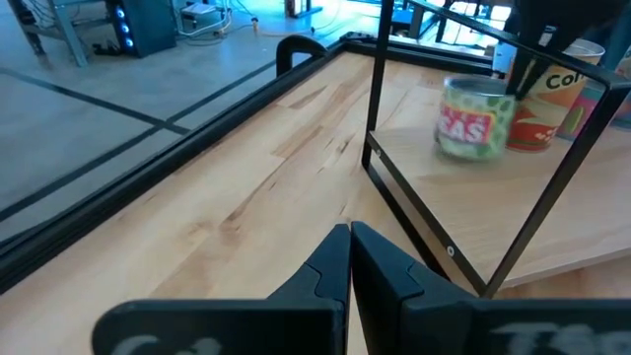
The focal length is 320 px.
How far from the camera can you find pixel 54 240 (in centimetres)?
26.1

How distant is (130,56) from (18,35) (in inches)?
53.11

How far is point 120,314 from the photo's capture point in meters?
0.036

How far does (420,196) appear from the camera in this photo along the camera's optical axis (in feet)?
0.878

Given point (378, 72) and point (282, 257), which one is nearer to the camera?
point (282, 257)

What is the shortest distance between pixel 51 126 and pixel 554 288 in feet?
8.207

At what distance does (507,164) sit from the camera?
0.309m

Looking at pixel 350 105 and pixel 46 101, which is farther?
pixel 46 101

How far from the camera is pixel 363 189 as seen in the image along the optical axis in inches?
13.44

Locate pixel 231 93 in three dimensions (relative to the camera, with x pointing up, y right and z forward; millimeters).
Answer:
(649, -648, 2366)

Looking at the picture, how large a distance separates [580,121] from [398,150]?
0.199 m

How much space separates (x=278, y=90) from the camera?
50.8cm

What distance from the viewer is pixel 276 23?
361.0 centimetres

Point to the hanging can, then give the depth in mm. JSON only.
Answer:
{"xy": [476, 117], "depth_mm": 271}

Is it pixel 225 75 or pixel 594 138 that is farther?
pixel 225 75

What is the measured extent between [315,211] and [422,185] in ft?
0.336

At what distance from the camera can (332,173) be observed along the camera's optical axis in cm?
36.1

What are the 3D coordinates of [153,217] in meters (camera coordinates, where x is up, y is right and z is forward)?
(-0.035, -0.155, 0.299)
